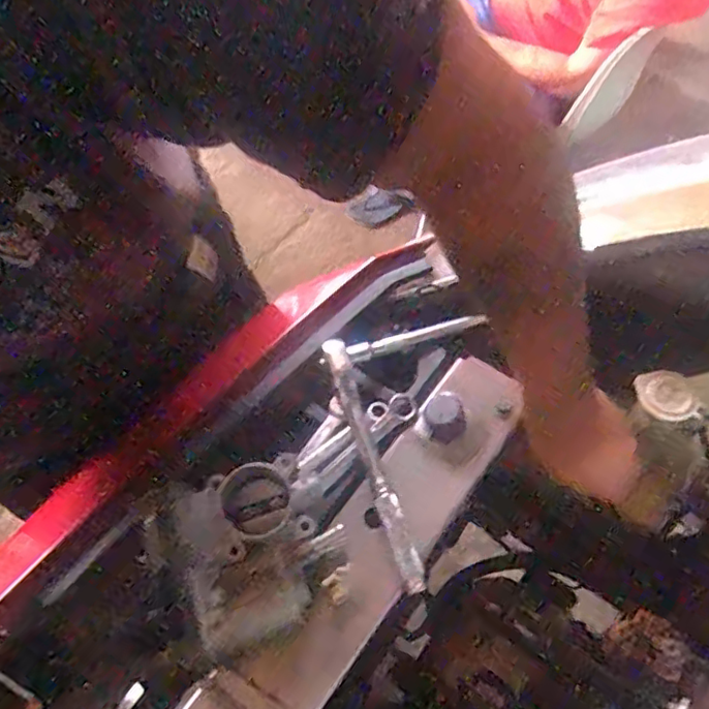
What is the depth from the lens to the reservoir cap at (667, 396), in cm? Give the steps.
Edges: (636, 399), (699, 399)
Actual size across the line of sight ≈ 4.9 cm
Size in pixels = 699 - 636 = 63 px
Focal length ≈ 620 px
Distance = focal length · actual size / size in pixels = 620 · 4.9 / 63 = 48.2 cm
